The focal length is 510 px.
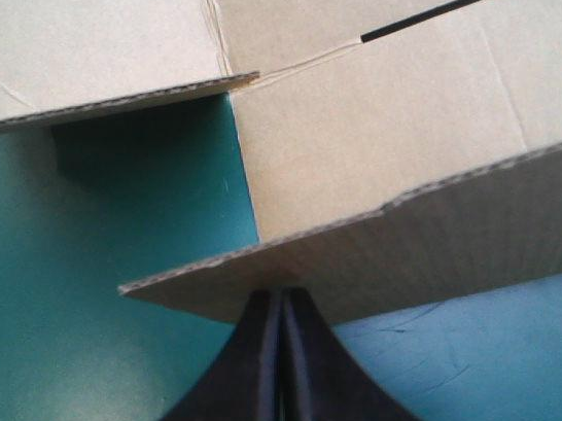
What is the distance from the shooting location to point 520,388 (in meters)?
0.186

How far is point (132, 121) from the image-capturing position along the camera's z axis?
0.216m

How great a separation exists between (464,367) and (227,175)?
11.5 cm

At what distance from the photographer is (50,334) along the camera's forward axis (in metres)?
0.199

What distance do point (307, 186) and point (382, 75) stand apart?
0.057 m

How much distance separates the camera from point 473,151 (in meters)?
0.204

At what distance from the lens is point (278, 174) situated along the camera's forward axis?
0.207 m

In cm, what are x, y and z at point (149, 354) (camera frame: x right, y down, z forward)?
(-5.0, 5.5, 19.5)

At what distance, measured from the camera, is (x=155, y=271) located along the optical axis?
0.201 metres

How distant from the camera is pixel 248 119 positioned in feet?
0.697

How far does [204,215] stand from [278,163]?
3.7 centimetres

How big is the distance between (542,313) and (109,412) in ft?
0.537

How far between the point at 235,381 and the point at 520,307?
0.147 metres

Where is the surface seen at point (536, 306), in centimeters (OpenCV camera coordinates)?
(9.4, 3.5, 19.1)

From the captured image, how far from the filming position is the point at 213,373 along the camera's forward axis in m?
0.083

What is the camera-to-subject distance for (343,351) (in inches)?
3.51

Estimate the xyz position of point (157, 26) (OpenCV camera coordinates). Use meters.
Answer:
(-0.054, -0.080, 0.220)

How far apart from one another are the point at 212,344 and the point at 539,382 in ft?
0.390
